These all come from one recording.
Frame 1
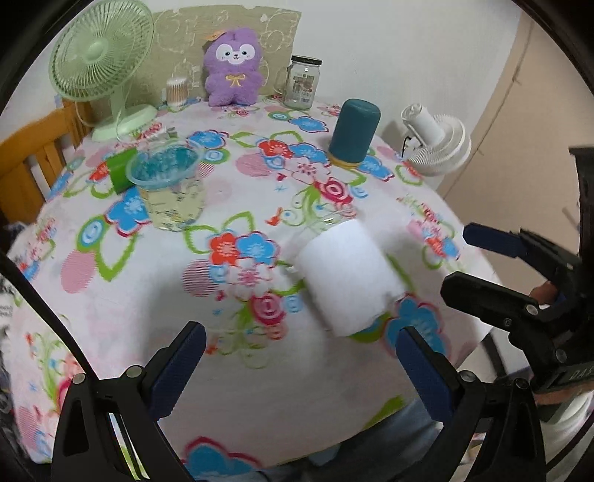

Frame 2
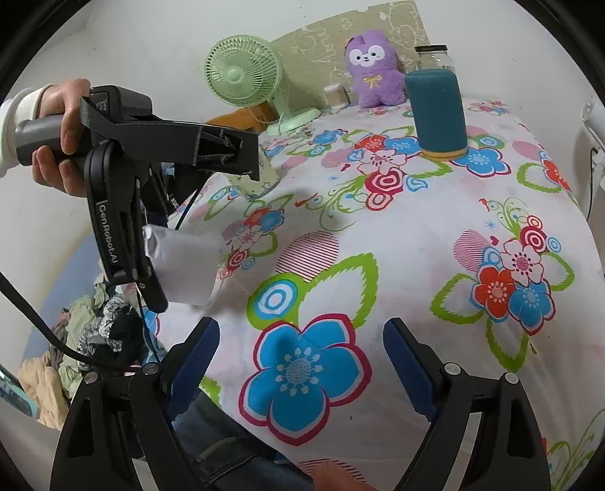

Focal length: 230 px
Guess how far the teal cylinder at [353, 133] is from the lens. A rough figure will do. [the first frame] 29 cm
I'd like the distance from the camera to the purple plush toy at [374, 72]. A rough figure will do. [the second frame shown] 39 cm
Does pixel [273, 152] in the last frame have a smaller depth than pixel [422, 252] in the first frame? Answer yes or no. no
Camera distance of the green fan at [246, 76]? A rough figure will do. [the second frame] 42 cm
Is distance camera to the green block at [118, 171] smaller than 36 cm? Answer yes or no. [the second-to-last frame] yes
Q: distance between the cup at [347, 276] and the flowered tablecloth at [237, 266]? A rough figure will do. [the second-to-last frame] 10 cm
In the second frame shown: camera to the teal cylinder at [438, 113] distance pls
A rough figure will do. 18 cm
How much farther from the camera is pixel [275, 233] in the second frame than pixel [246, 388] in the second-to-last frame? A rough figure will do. 11 cm
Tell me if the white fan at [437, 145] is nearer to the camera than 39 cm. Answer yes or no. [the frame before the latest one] no
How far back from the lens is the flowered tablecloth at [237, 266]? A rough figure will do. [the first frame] 20 cm
